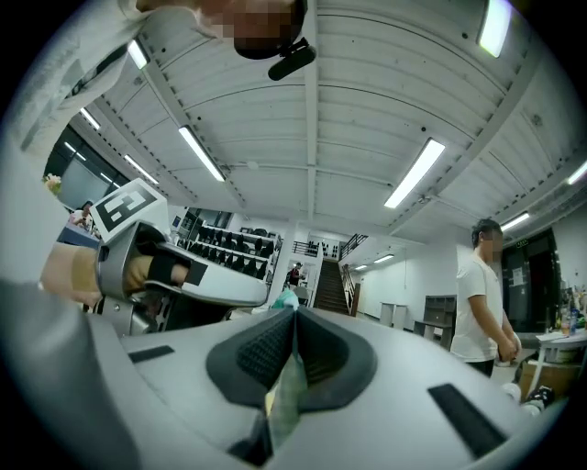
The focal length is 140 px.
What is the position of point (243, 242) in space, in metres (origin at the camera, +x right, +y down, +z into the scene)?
(-1.204, 0.082, 3.066)

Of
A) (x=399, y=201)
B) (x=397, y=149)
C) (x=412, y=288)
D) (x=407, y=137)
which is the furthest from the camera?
(x=412, y=288)

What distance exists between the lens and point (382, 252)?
455.6cm

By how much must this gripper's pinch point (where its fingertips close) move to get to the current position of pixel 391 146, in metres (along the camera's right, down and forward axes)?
(1.266, -1.283, 1.313)

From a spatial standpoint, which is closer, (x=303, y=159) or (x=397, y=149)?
(x=397, y=149)

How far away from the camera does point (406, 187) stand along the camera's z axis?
144.8 centimetres

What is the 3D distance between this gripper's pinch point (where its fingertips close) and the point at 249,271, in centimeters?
280.7

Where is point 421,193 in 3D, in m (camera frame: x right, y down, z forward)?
(2.237, -0.822, 1.907)

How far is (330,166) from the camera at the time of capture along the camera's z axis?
2067 millimetres

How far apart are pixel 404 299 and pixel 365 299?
198.9 centimetres

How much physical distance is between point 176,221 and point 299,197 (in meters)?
5.617

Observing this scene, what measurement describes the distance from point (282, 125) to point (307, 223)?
2.451m

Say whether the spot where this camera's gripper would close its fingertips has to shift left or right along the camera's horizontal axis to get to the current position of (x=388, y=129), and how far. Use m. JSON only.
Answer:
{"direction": "right", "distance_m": 1.126}

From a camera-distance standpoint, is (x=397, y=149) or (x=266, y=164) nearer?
(x=397, y=149)

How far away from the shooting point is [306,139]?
1.700 meters

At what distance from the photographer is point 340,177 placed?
2.243m

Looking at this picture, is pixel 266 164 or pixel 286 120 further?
pixel 266 164

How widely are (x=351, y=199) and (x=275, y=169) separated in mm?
1638

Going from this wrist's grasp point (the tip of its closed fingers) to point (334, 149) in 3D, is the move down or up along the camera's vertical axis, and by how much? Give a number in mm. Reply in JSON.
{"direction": "up", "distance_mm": 1347}

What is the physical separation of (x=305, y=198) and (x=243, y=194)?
167.4 centimetres

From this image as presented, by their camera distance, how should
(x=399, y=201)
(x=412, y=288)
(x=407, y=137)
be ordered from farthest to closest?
(x=412, y=288) → (x=399, y=201) → (x=407, y=137)

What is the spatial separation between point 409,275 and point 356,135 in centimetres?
412.3

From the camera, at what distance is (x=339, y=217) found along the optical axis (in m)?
3.456

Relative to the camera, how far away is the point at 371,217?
3.106 metres

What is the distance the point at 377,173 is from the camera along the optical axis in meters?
1.906

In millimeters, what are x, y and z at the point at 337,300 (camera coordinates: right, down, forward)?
(1670, 2444, 5142)

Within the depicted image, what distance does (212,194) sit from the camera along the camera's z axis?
3.708m
